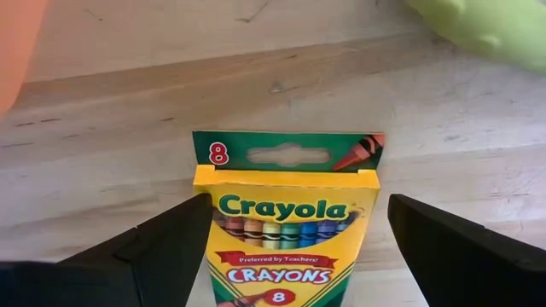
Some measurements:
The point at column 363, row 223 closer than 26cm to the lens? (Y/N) Y
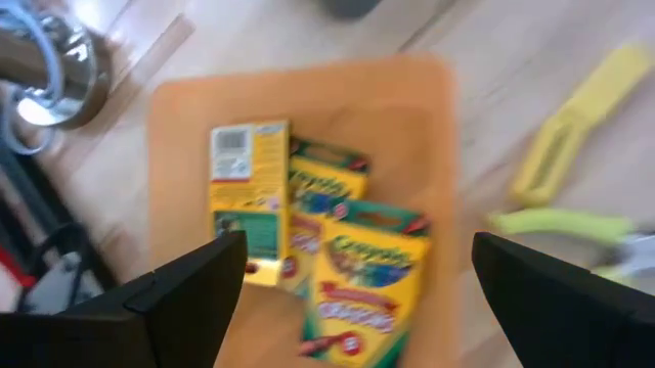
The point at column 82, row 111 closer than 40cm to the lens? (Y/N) Y
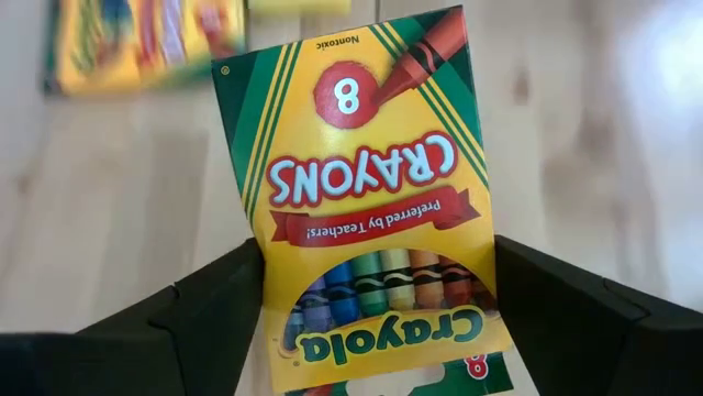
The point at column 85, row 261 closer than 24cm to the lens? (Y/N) Y
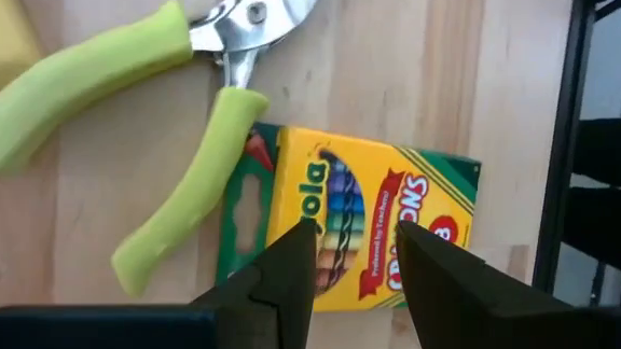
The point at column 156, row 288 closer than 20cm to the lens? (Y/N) Y
